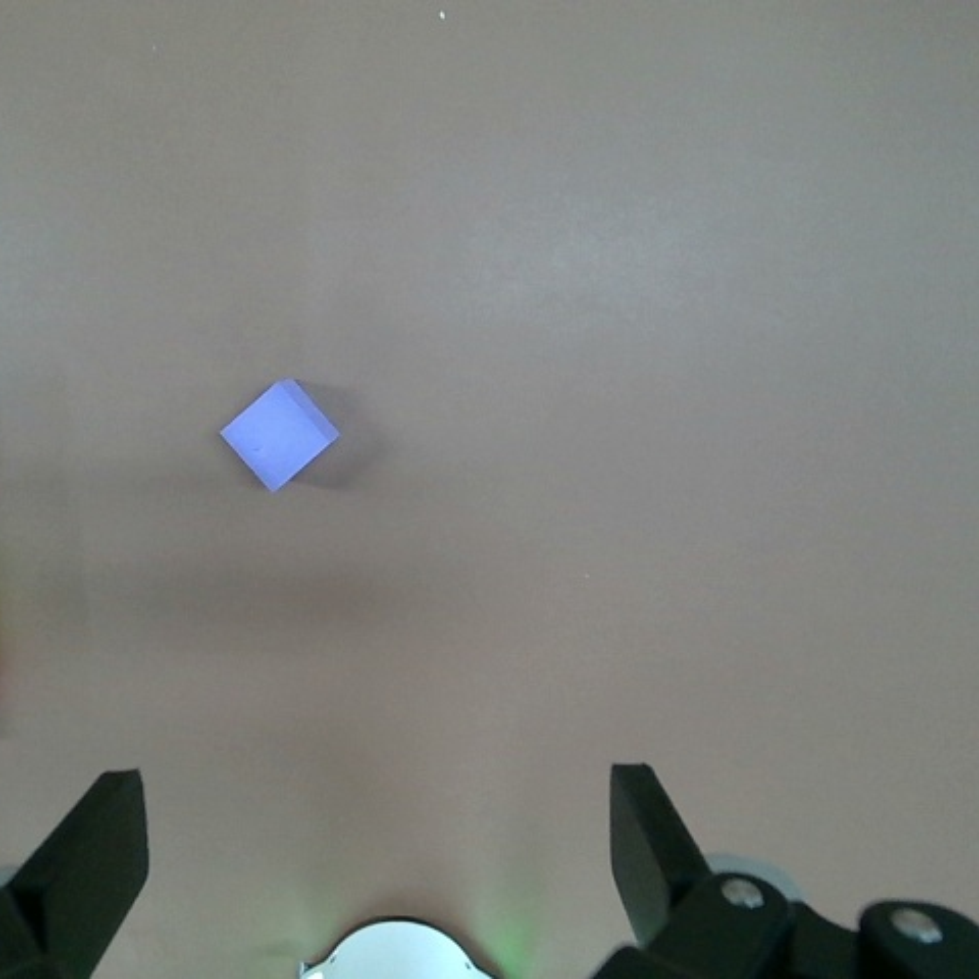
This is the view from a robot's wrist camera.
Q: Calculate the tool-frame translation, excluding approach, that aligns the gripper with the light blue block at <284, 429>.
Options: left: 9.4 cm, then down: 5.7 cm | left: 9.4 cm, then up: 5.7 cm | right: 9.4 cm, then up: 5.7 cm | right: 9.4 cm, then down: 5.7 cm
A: left: 9.4 cm, then up: 5.7 cm
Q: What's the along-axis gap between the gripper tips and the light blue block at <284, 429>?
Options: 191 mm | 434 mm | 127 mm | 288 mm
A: 434 mm
